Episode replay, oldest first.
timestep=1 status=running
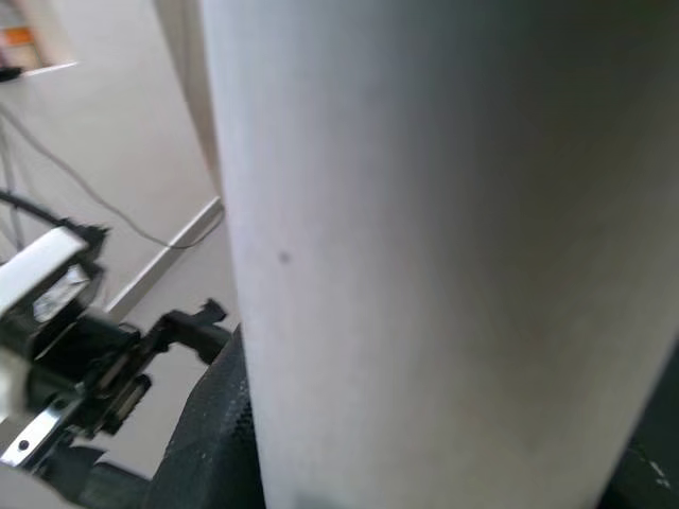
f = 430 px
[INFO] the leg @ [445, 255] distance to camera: 4.6 cm.
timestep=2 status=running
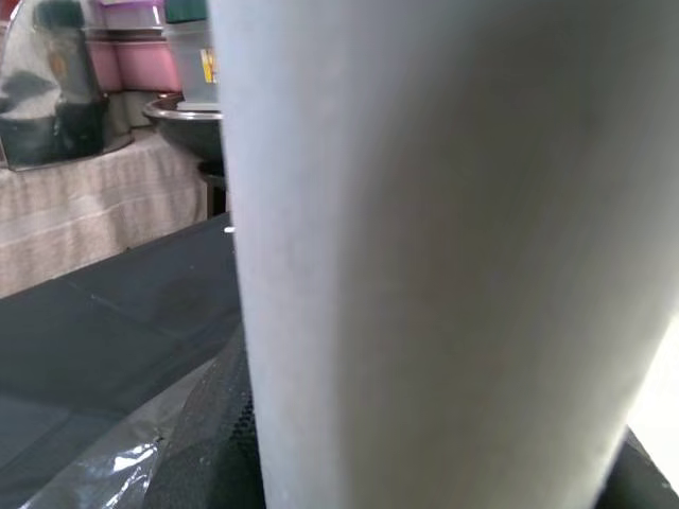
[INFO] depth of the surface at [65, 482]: 21.2 cm.
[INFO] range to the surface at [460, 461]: 6.1 cm.
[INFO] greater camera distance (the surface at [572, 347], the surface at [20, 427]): The surface at [20, 427].
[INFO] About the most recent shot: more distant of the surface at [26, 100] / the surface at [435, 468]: The surface at [26, 100].
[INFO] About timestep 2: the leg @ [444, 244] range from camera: 4.9 cm.
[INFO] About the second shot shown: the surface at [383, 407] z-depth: 5.8 cm.
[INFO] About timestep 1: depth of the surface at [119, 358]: 19.0 cm.
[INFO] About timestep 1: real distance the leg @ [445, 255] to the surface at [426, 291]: 0.5 cm.
